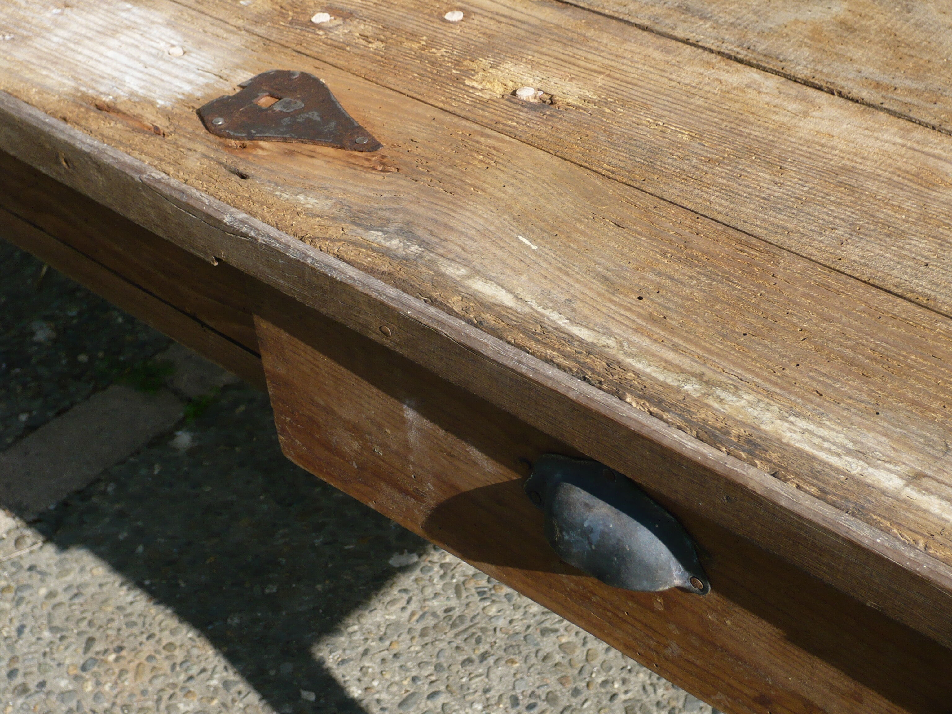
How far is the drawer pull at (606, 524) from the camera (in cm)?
65.8
